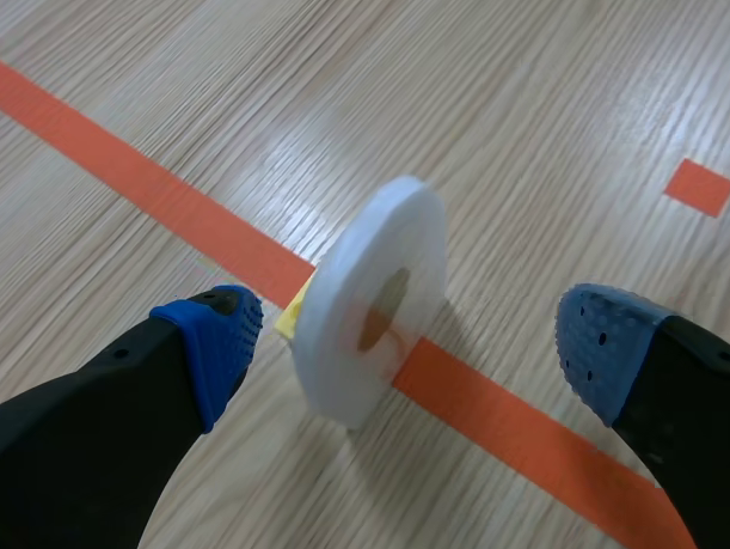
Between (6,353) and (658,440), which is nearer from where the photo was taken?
(658,440)

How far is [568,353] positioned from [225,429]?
0.113 metres

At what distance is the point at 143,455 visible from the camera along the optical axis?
8.3 centimetres

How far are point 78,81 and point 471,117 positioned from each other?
190 millimetres

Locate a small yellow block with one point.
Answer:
(294, 316)

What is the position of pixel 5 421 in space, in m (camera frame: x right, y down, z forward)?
(-0.048, 0.020, 0.062)

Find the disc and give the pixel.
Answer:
(374, 304)

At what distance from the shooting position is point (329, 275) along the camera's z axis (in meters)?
0.093

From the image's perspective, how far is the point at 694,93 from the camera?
186 millimetres

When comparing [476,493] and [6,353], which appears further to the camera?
[6,353]

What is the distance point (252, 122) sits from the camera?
0.208 metres

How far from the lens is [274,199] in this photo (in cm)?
19.2

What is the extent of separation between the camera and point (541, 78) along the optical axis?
19.8 cm

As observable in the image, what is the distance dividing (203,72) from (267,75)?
32mm

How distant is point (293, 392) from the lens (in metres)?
0.161

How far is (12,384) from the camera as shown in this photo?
0.577ft

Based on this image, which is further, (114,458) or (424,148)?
(424,148)

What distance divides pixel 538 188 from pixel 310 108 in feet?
0.335

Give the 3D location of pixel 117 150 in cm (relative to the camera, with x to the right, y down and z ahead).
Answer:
(-11.1, -5.6, 21.2)
